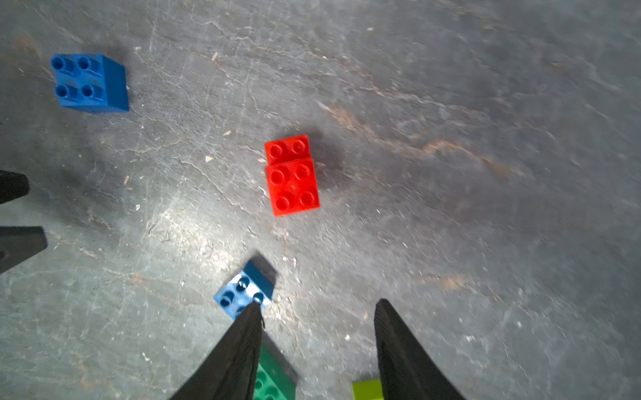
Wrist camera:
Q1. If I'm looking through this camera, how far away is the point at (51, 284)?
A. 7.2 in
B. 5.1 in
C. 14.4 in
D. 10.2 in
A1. A

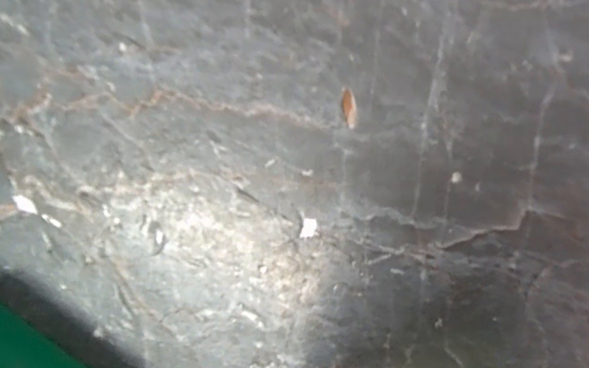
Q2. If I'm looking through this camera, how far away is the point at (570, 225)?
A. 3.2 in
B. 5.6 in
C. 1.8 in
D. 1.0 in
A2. A

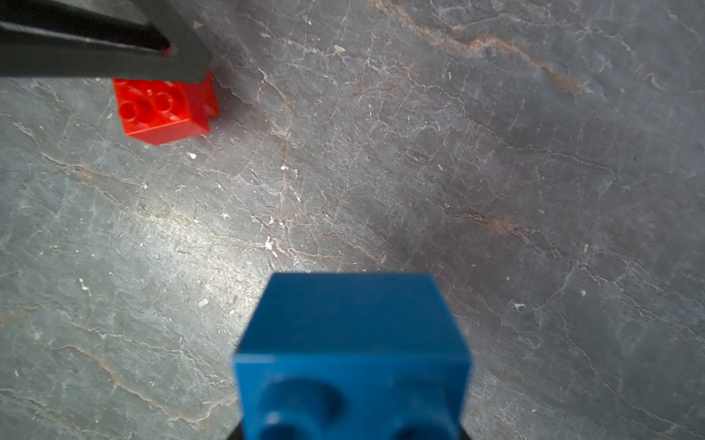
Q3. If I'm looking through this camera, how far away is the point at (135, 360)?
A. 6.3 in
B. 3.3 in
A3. A

